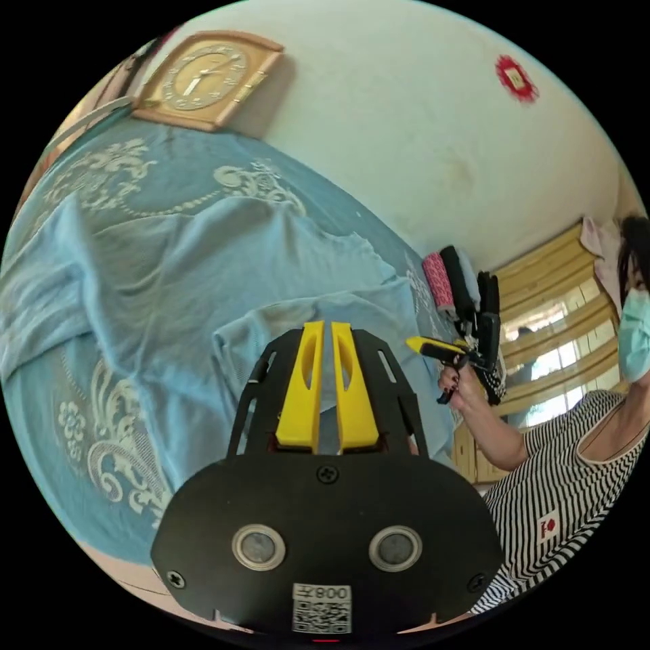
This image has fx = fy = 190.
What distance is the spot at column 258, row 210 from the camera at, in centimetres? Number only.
33.8
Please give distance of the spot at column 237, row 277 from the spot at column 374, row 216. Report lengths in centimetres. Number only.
88.3
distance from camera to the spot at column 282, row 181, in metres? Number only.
0.473
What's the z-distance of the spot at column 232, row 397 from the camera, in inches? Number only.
8.3
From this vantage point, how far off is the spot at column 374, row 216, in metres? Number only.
0.878
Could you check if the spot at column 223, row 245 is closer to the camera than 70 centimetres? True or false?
True.
